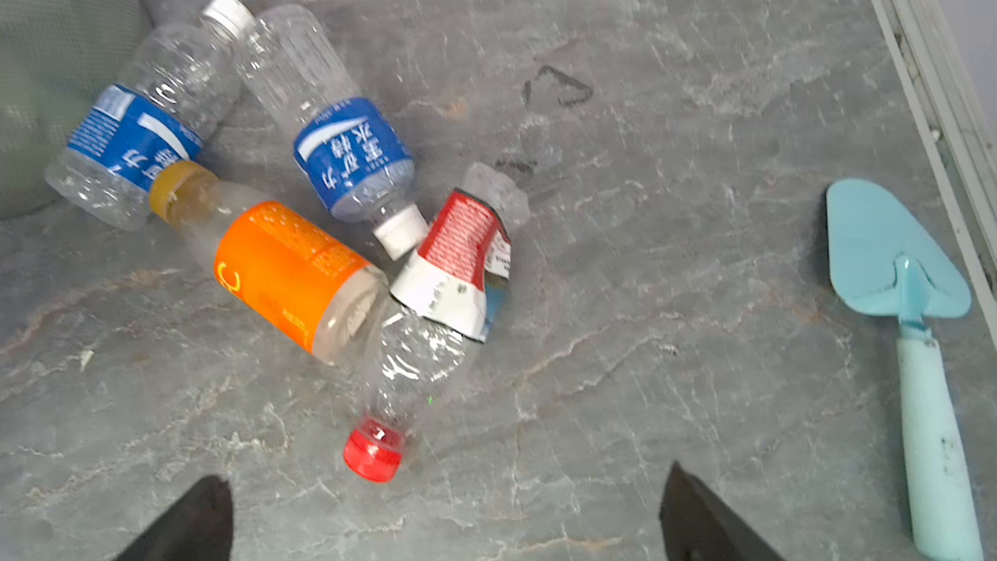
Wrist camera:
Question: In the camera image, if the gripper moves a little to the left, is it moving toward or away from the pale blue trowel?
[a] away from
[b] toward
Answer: a

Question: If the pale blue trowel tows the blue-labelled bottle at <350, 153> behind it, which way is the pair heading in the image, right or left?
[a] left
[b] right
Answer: b

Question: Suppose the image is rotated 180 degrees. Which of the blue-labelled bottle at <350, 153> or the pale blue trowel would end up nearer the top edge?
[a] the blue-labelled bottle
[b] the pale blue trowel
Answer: b

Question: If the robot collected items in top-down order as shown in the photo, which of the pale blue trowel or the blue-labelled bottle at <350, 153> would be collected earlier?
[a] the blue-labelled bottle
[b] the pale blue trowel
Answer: a

